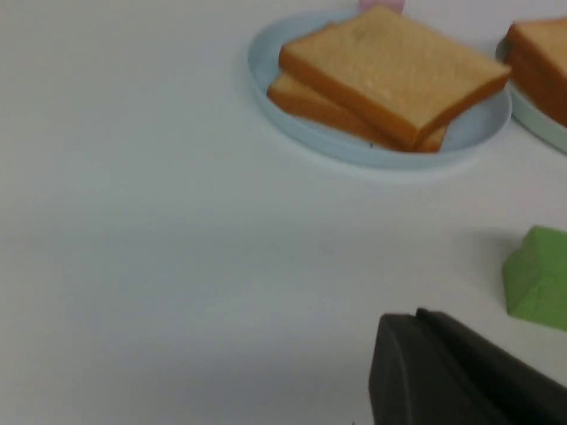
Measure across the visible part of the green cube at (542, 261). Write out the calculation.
Physical span ≈ 4.8 cm
Endpoints: (542, 226), (542, 324)
Span in pixels = 324 - 226 = 98 px
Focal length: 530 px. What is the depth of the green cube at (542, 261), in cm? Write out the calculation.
Distance from the camera = focal length · physical span / span in pixels = 530 · 4.8 / 98 = 26.0 cm
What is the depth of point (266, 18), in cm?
45.6
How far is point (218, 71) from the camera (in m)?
0.392
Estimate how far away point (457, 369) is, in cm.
9.3
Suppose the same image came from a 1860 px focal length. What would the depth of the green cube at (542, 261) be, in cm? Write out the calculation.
Distance from the camera = focal length · physical span / span in pixels = 1860 · 4.8 / 98 = 91.1 cm
